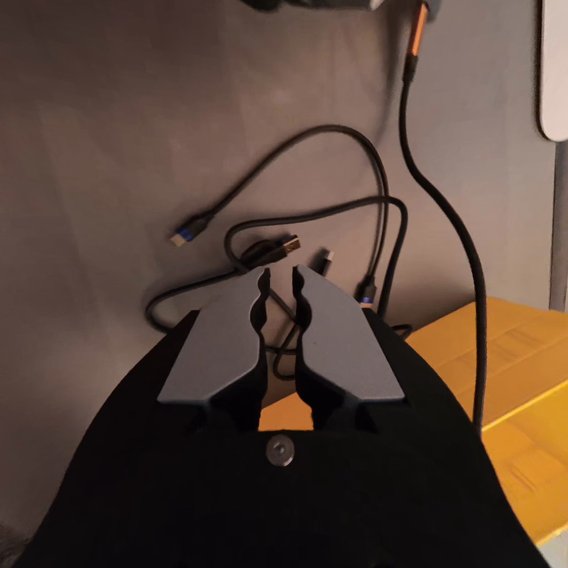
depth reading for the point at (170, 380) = 69 millimetres
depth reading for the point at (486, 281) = 246 millimetres
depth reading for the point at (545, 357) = 165 millimetres
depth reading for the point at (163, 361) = 75 millimetres
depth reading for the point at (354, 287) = 212 millimetres
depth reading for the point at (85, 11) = 121 millimetres
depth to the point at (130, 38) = 128 millimetres
